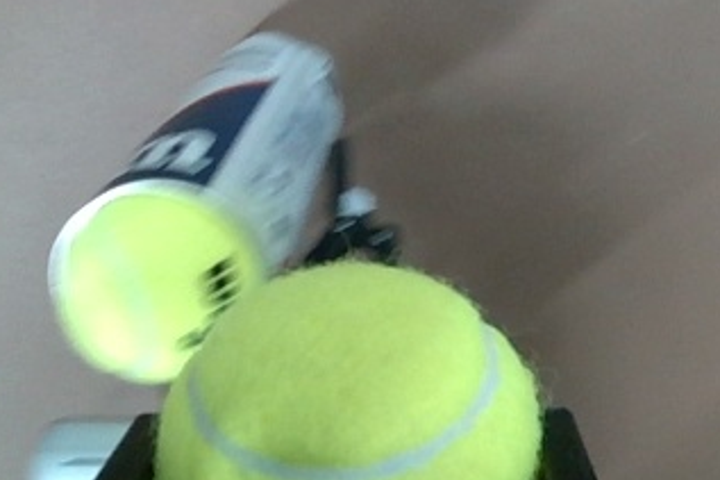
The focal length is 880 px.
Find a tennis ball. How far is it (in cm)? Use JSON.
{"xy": [353, 424], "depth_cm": 12.7}
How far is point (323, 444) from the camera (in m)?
0.12
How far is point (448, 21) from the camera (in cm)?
47.2
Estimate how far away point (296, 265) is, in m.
0.45
